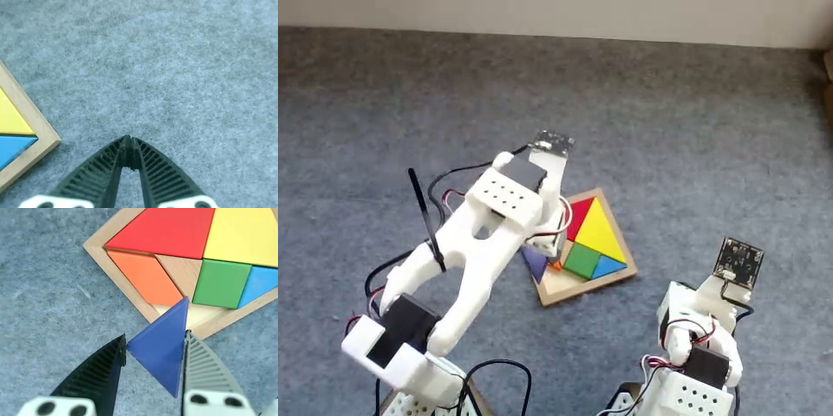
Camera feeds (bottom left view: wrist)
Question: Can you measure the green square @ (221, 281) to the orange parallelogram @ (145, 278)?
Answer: It comes to 5.6 cm.

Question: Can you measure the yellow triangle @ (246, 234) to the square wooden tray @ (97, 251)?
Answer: It comes to 10.2 cm.

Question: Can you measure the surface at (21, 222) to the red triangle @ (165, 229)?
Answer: It comes to 10.3 cm.

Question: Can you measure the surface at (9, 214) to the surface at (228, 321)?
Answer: It comes to 18.4 cm.

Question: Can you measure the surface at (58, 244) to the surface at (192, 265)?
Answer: It comes to 10.0 cm.

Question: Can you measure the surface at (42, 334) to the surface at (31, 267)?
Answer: It comes to 6.2 cm.

